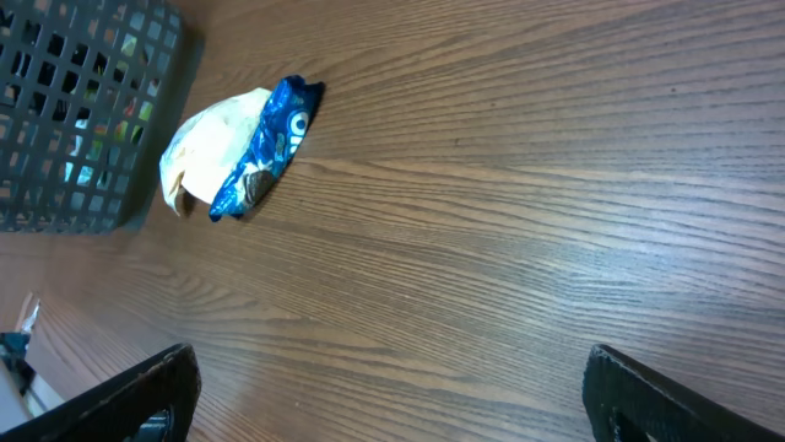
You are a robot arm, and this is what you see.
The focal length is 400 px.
> How much must you move, and which ways, to put your fingers on the blue packet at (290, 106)? A rough figure will do.
11 cm left / 1 cm up / 36 cm forward
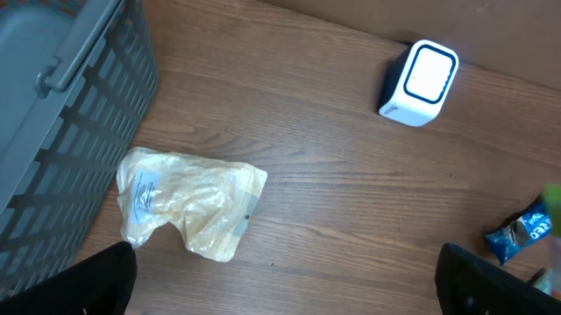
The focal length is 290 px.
> How much must you move, and which ways, to put your fingers on the grey plastic basket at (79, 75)? A rough figure will do.
14 cm left / 4 cm up / 13 cm forward
